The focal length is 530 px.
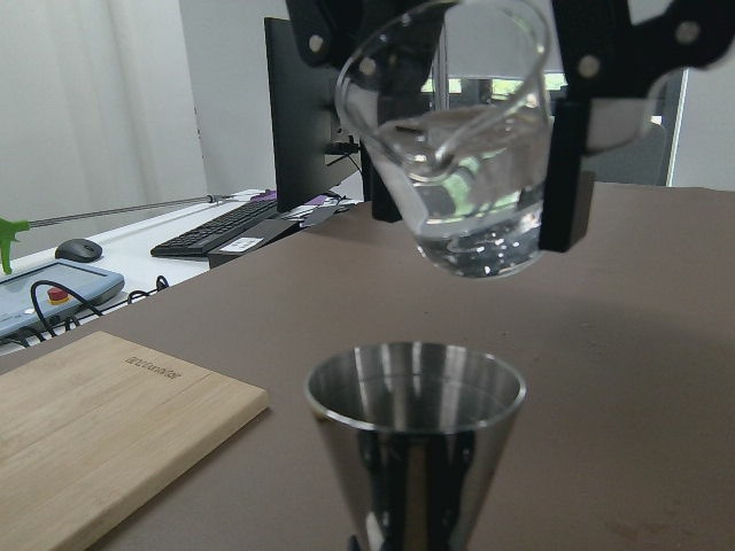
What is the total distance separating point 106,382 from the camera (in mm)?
471

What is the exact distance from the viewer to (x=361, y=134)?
0.141 m

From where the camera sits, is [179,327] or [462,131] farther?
[179,327]

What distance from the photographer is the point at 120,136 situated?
243.1 cm

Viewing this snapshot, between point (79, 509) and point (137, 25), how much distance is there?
2372 mm

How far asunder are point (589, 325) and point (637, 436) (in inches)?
7.28

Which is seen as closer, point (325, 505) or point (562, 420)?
point (325, 505)

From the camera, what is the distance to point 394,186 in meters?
0.142

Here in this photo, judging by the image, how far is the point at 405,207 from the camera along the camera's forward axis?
0.479 ft

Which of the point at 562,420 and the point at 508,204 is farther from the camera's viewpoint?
the point at 562,420

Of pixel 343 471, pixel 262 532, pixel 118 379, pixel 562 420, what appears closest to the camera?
pixel 343 471

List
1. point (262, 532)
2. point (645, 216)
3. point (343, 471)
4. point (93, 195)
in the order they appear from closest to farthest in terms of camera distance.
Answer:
1. point (343, 471)
2. point (262, 532)
3. point (645, 216)
4. point (93, 195)

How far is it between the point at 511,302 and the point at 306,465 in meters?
0.341

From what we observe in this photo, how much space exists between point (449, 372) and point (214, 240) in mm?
1042

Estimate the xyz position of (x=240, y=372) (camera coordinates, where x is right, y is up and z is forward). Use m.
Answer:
(-0.122, -0.090, 0.511)

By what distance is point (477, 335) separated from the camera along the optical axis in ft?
1.830

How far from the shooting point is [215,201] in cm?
160.0

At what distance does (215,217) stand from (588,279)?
105.0 cm

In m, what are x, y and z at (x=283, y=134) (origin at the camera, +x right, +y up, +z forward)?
(-0.144, 0.244, 0.908)

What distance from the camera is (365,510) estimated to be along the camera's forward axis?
153 millimetres

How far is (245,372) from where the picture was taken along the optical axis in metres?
0.511

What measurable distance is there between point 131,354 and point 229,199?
119.5 centimetres

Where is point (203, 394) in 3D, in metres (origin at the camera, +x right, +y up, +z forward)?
(-0.138, -0.097, 0.449)
